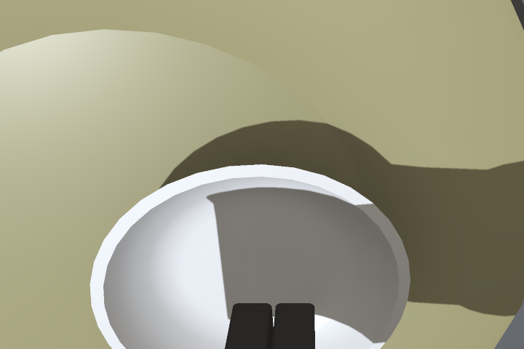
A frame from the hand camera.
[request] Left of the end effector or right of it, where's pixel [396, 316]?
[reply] right
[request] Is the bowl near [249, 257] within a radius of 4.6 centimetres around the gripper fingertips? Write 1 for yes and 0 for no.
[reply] 1
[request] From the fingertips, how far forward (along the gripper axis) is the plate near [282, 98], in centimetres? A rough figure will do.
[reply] 3
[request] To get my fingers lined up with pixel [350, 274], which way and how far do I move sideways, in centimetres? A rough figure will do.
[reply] 2 right
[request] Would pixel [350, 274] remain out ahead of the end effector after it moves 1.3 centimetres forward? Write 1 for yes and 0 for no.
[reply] 1
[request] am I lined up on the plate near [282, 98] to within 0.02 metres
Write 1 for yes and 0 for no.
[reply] 0
